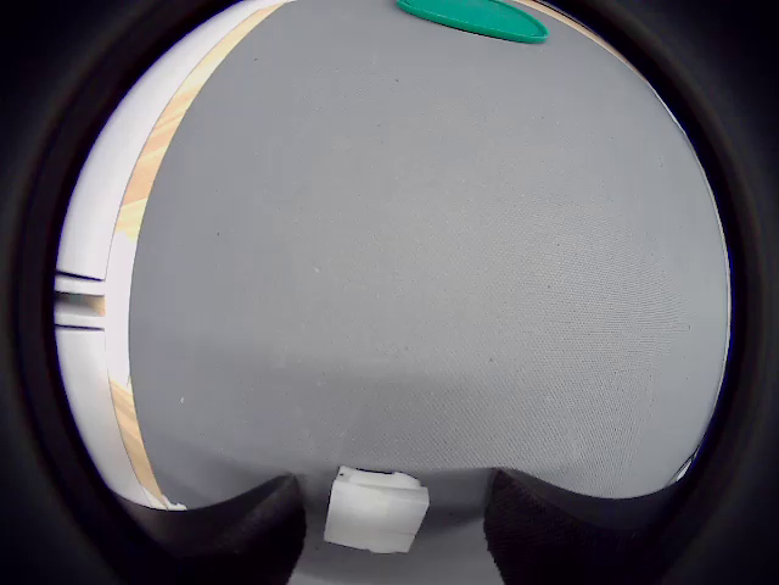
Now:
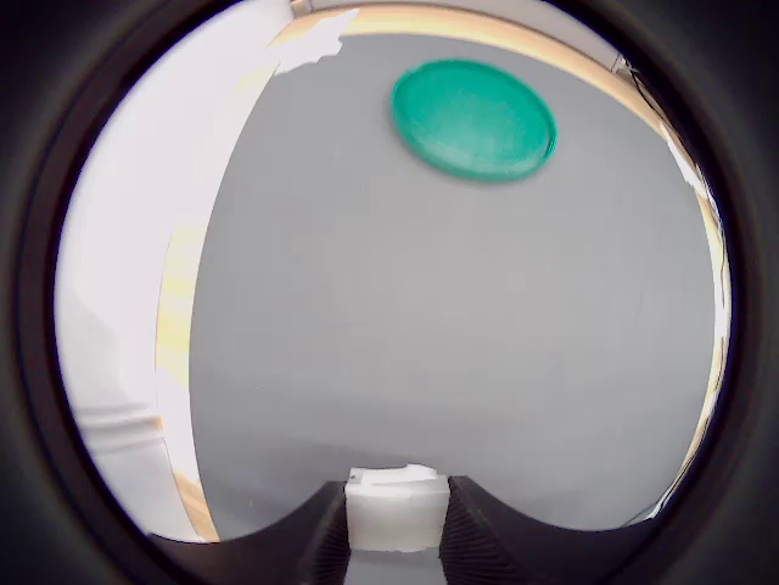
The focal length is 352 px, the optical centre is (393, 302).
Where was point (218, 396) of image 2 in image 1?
[168, 234]
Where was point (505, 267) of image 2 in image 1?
[526, 86]
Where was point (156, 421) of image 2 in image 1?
[97, 302]
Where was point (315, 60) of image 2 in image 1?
out of view
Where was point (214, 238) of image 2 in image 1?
[213, 85]
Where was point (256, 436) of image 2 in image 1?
[201, 279]
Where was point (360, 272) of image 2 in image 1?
[368, 72]
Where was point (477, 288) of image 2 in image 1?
[500, 93]
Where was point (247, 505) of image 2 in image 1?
[180, 414]
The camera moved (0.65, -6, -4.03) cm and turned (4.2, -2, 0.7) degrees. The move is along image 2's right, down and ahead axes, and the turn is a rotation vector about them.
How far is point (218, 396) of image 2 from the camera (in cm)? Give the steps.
Same point in image 1: (168, 234)
Lens distortion: too large to triangulate
Depth by eye ~ 13.4 cm
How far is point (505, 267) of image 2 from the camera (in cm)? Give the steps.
Same point in image 1: (526, 86)
Lens distortion: too large to triangulate
Depth by eye ~ 13.2 cm
